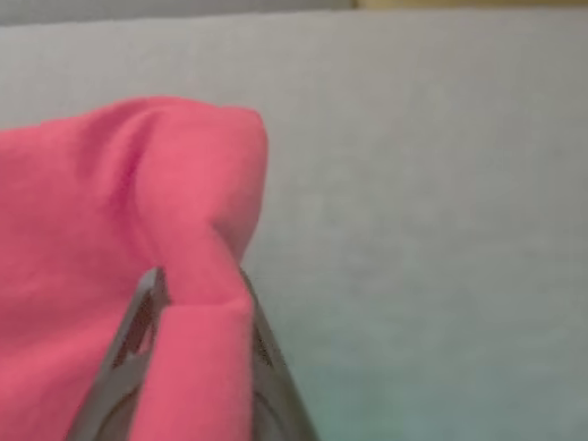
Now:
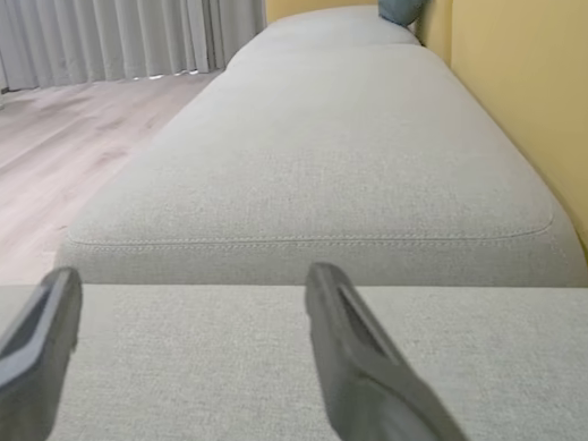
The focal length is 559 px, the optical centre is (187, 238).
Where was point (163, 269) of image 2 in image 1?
out of view
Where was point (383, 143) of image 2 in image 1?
out of view
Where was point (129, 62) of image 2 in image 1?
out of view
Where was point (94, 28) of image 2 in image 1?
out of view
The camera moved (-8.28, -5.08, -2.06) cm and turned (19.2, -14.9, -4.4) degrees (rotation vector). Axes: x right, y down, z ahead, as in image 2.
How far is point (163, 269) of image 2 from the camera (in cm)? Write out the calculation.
Match in image 1: out of view, so can't triangulate
Depth by eye ≈ 59.2 cm
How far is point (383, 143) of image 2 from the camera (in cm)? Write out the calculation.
Match in image 1: out of view, so can't triangulate
Depth by eye ≈ 68.6 cm
